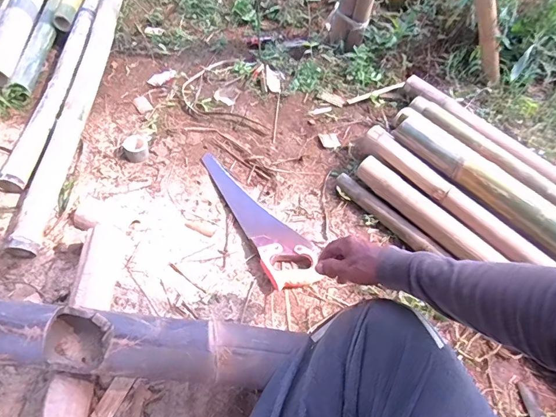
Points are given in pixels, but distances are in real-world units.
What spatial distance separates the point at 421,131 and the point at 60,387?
36.97 inches

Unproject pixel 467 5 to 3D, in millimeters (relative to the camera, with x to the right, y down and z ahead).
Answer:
(603, -645, 1324)

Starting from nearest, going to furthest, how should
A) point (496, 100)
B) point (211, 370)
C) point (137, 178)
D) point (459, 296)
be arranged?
1. point (459, 296)
2. point (211, 370)
3. point (137, 178)
4. point (496, 100)

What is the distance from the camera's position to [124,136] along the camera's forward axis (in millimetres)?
1131

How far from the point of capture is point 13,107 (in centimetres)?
117.4

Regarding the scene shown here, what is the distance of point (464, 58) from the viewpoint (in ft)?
4.372

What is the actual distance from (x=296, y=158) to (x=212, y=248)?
1.204ft

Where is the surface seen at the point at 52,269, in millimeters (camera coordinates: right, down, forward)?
(-498, 135, 855)

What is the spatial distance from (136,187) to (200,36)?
0.743 meters

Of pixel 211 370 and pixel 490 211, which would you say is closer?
pixel 211 370

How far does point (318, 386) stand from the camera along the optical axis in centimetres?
54.2

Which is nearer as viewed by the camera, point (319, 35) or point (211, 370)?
point (211, 370)

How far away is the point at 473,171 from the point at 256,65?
77.9cm

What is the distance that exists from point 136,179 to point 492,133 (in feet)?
3.188

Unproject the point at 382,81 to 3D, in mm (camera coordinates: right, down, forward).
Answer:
(334, -407, 1311)

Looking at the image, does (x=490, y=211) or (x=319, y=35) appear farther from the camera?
(x=319, y=35)

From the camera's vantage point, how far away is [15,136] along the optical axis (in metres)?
1.131

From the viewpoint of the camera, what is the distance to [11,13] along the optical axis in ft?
4.097

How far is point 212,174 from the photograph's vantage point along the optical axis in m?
1.053

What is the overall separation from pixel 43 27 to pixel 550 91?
5.357 feet

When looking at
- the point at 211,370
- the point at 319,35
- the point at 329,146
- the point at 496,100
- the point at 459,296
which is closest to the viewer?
the point at 459,296

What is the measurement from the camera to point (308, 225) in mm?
964

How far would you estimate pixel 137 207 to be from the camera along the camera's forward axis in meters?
0.974
